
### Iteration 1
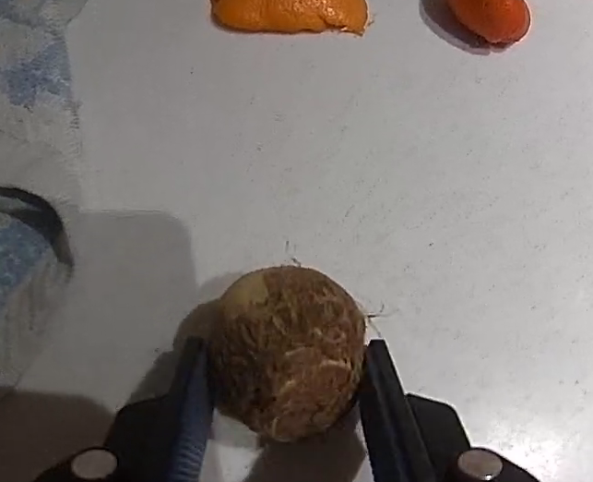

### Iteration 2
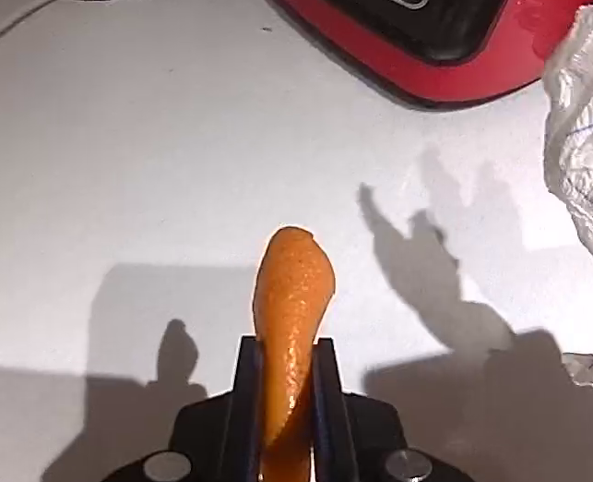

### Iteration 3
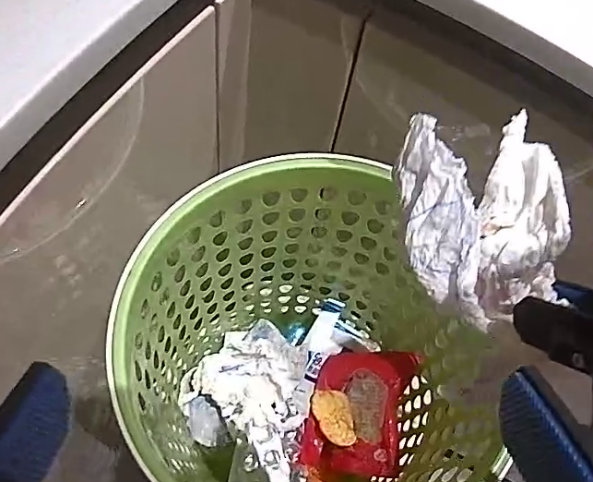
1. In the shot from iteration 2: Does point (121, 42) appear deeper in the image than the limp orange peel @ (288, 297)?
yes
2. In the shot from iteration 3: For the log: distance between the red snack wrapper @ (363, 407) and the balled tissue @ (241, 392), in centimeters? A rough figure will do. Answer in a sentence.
As the crow flies, the red snack wrapper @ (363, 407) to the balled tissue @ (241, 392) is 11 centimetres.
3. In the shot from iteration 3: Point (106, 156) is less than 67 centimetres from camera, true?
yes
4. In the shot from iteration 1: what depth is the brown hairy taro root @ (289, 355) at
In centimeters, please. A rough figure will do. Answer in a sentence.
The distance between the lens and the brown hairy taro root @ (289, 355) is 10 centimetres.
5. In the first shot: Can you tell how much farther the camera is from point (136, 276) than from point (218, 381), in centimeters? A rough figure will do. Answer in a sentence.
Taking point (218, 381) as the reference, point (136, 276) is farther away by 3 centimetres.
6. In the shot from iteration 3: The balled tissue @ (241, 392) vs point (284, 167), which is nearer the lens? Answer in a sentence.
Looking at the balled tissue @ (241, 392) and point (284, 167), the camera sits closer to point (284, 167).
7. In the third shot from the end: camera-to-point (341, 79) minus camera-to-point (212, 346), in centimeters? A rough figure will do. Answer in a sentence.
The difference in camera distance, point (341, 79) minus point (212, 346), is 6 centimetres.
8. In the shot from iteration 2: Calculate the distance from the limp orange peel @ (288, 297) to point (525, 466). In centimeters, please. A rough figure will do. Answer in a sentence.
The limp orange peel @ (288, 297) and point (525, 466) are 17 centimetres apart.
